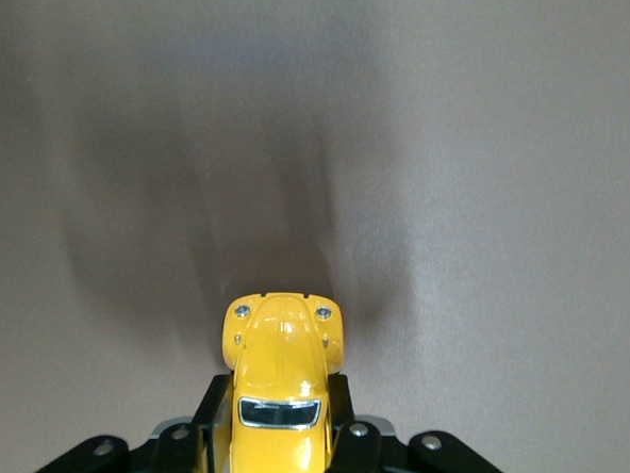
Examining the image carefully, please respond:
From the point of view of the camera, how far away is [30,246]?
174 millimetres

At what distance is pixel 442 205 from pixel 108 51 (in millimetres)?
148

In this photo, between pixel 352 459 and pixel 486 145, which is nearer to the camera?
pixel 352 459

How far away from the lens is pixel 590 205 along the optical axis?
0.17m

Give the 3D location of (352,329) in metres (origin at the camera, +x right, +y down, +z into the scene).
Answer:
(0.016, 0.040, 0.176)

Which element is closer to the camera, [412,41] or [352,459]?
[352,459]

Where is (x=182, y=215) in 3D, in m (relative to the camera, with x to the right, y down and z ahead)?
(-0.055, -0.009, 0.171)

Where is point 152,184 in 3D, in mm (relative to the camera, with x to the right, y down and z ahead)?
(-67, -21, 170)

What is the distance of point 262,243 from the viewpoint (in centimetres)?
17.2

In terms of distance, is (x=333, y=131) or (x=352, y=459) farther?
(x=333, y=131)

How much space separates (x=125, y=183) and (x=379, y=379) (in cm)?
13.7

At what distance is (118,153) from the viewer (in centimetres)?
16.8

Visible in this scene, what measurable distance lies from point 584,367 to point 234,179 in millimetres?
168

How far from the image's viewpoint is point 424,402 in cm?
17.9

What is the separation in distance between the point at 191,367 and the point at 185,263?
4.7 centimetres

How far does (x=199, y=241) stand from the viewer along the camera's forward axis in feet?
0.56

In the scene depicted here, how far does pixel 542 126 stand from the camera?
0.16 meters

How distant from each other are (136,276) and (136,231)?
0.064 feet

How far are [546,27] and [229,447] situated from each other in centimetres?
19.5

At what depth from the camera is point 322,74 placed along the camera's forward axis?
0.534 feet

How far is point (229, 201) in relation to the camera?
6.68 inches
